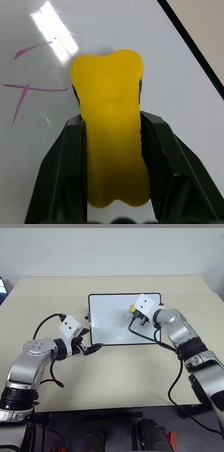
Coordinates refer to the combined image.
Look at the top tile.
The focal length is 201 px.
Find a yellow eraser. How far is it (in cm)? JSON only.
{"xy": [110, 127], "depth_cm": 8.3}
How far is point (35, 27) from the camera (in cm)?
12.3
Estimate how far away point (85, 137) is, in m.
0.08
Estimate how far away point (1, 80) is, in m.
0.12
